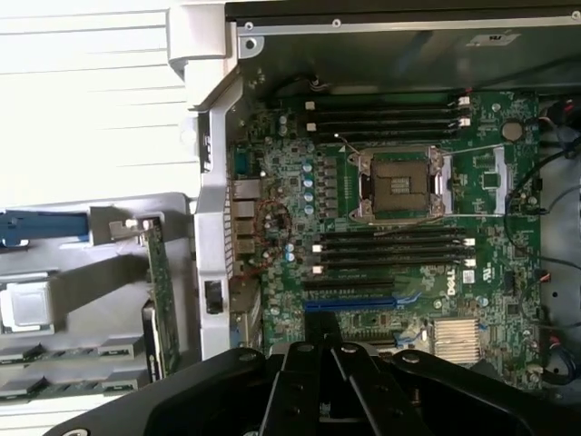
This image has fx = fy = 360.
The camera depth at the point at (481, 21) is 8.0 inches.
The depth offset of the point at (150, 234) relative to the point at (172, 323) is -1.9 inches.
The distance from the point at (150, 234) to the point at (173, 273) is 3.4 inches.
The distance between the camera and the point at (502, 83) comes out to 13.4 inches.
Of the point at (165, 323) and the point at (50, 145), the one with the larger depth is the point at (50, 145).
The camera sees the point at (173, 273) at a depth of 14.8 inches.
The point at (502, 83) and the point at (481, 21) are 6.6 inches apart.
